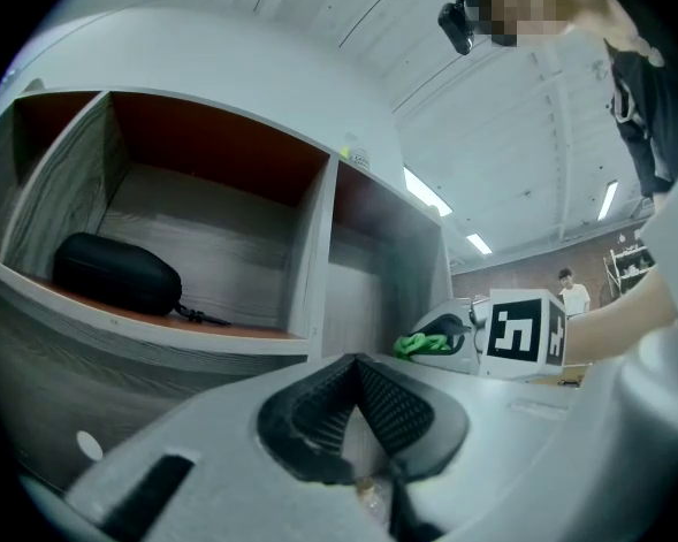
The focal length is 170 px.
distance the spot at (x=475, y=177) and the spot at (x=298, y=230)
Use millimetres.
roughly 2521 mm
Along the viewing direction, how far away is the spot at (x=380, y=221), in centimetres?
roughly 32 cm
